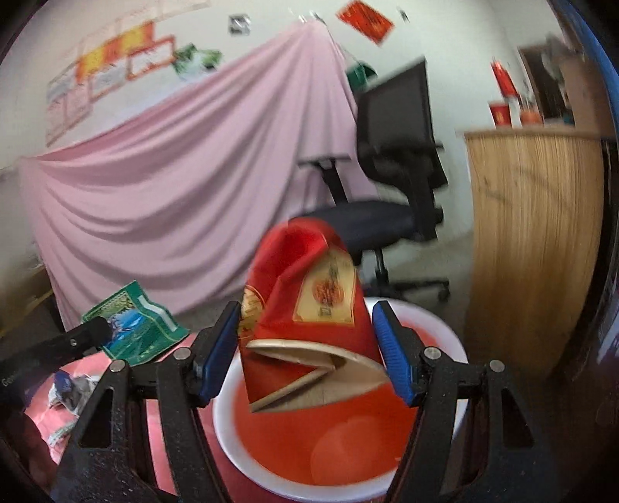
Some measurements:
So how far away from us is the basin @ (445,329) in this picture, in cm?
21.6 centimetres
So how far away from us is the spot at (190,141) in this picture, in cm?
86.4 centimetres
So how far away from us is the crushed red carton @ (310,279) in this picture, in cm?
10.4 centimetres
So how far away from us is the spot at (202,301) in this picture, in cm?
98.9 centimetres
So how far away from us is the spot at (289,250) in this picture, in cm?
11.2 centimetres
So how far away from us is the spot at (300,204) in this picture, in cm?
103.0 centimetres
